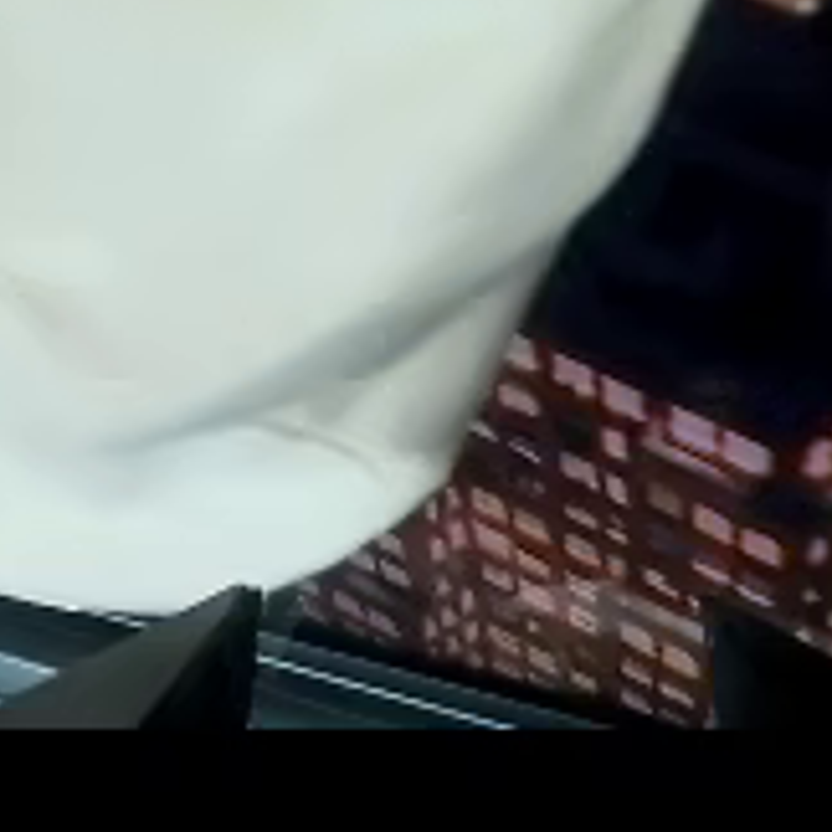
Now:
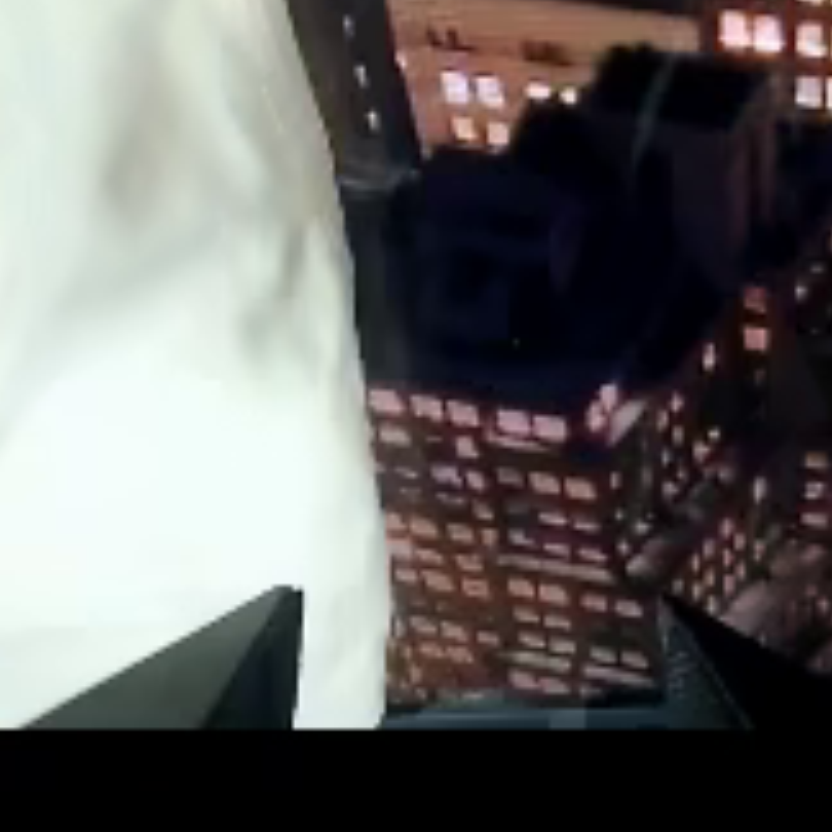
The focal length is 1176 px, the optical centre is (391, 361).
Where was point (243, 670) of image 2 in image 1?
on the gripper
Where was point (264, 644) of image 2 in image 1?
on the gripper
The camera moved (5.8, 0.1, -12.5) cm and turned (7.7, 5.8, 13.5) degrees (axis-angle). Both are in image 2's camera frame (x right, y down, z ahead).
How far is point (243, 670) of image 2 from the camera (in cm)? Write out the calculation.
Match in image 1: it moves with the camera, so can't triangulate
Depth by eye ≈ 12.2 cm
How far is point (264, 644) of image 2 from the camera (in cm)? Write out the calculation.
Match in image 1: it moves with the camera, so can't triangulate
Depth by eye ≈ 13.4 cm
